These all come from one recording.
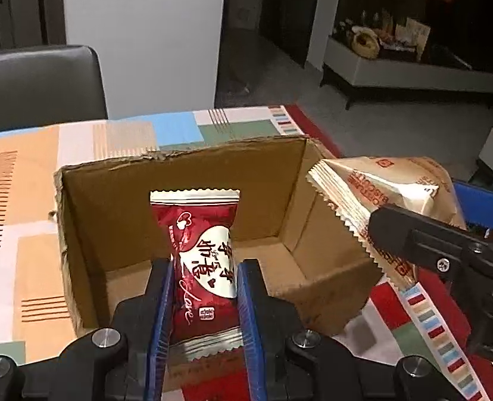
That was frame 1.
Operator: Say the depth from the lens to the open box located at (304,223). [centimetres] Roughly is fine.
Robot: 38
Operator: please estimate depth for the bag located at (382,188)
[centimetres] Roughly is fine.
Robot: 15
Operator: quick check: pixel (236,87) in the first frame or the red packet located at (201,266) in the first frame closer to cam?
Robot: red packet located at (201,266) in the first frame
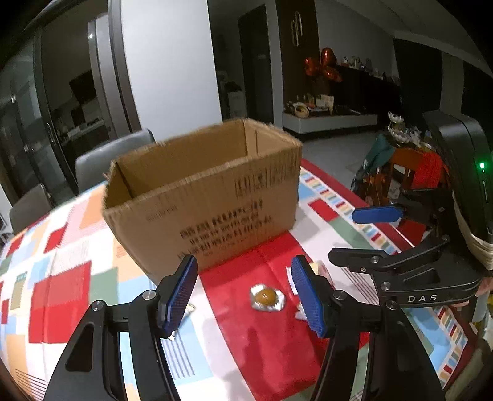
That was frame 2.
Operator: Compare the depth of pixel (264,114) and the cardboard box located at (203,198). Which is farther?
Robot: pixel (264,114)
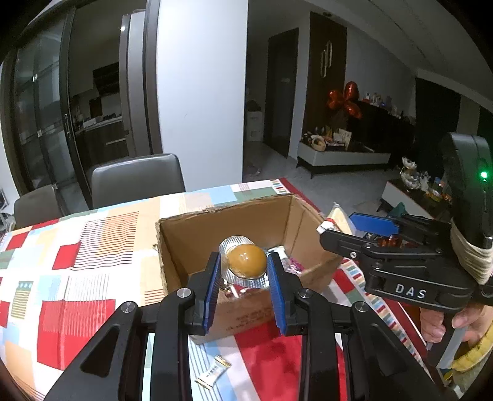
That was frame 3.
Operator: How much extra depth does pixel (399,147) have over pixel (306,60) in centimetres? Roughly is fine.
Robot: 93
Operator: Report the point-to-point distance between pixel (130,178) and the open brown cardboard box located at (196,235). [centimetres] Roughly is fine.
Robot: 47
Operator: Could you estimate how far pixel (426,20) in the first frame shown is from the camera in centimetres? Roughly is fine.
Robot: 229
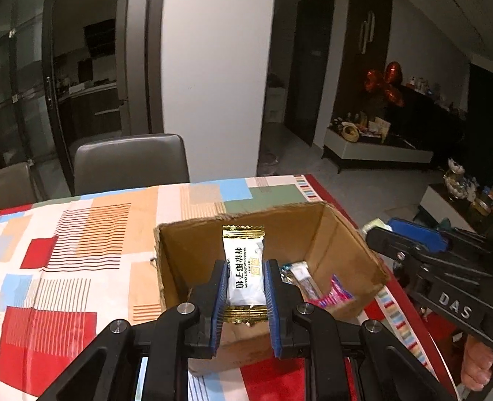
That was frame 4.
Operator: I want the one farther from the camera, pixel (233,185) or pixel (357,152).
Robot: pixel (357,152)
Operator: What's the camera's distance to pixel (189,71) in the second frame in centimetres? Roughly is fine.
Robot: 99
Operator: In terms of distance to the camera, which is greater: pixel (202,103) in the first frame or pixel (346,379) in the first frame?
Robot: pixel (202,103) in the first frame
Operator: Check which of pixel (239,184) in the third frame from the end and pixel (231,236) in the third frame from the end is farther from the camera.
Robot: pixel (231,236) in the third frame from the end
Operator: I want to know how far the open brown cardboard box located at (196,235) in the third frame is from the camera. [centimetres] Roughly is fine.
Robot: 29
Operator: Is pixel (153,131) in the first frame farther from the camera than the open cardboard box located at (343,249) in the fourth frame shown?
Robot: yes
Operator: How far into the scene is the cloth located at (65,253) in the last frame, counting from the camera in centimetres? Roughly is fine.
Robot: 35
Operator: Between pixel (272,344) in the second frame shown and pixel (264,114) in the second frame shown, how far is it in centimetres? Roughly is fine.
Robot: 313
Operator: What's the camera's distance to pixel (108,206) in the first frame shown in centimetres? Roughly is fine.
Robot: 30
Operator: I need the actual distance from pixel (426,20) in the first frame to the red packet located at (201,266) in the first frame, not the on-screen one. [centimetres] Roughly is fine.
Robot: 292
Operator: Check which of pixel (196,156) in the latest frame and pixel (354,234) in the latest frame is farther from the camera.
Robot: pixel (196,156) in the latest frame
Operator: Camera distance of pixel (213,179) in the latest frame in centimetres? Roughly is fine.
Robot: 151
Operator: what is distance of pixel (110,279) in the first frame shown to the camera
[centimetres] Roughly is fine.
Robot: 35
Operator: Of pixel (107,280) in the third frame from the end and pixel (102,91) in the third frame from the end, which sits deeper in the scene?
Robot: pixel (102,91) in the third frame from the end
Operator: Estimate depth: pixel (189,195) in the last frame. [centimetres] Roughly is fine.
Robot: 55
